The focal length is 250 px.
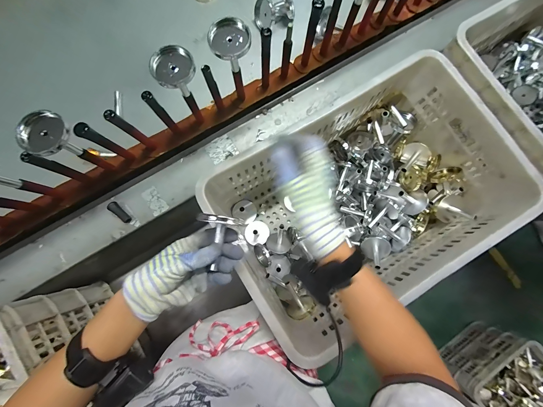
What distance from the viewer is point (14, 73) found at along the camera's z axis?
0.708 metres

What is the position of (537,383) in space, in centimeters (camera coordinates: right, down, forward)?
(95.6, 64.6, 88.1)

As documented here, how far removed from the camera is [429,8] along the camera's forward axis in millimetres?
591

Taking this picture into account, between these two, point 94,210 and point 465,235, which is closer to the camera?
point 465,235

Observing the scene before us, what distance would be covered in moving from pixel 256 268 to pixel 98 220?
0.356m

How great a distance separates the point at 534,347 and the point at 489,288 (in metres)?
0.260

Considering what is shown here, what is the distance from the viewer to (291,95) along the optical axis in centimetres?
55.8

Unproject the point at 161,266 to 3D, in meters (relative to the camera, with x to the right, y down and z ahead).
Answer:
(-0.136, 0.077, 0.303)

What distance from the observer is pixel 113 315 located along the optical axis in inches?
11.81

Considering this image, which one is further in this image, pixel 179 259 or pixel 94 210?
pixel 94 210

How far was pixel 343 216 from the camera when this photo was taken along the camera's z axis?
24.46 inches

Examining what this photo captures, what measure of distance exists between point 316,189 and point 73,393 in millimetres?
376

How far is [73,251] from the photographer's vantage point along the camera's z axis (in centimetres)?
50.1

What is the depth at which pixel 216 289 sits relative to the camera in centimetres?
68.5

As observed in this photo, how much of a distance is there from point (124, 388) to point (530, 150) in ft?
2.465

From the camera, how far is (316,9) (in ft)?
1.392

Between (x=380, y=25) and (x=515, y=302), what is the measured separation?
4.207 ft

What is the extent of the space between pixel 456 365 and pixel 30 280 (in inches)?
58.38

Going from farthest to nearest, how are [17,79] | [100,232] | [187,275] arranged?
[17,79] → [100,232] → [187,275]

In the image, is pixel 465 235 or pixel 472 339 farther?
pixel 472 339

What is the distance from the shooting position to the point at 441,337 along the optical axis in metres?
1.173

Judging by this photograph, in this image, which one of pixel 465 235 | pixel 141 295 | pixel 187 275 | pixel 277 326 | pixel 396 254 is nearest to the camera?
pixel 141 295

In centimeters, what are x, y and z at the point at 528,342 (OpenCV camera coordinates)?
(95.8, 51.8, 91.5)
